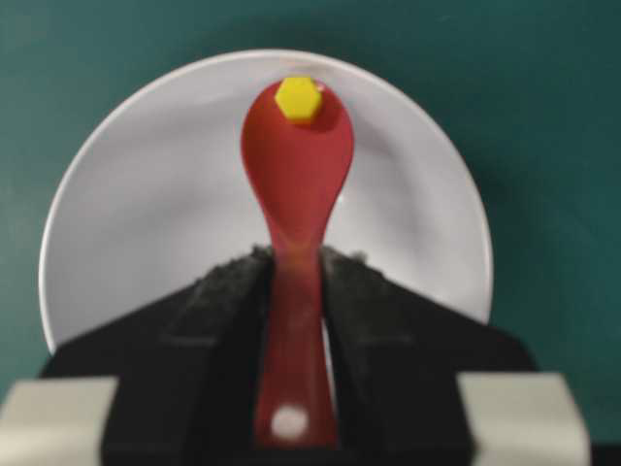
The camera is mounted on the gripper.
Report the depth value at pixel (443,143). Measure in centimetres.

About 21.5 cm.

the camera and pixel (274,57) more than 14 cm apart?

Yes.

What's farther from the viewpoint: pixel (614,42) or pixel (248,58)?

Pixel (614,42).

please estimate depth for pixel (510,308)
Measure in centimetres.

About 26.7 cm.

How far from the camera would you say pixel (44,66) is? Measure in centimetres.

About 30.4 cm.

Find the depth of pixel (571,129). Measure in centimetres.

About 27.8 cm.

